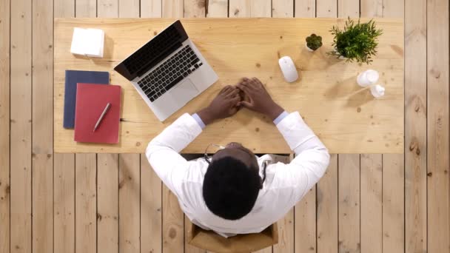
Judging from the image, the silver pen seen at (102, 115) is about 0.14 m long.
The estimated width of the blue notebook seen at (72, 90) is 0.19 m.
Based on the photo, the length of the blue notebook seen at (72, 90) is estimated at 0.27 m.
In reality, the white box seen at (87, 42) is 0.14 m wide.
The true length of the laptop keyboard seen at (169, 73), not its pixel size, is 0.28 m.
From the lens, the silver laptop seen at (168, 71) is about 1.90 m away.
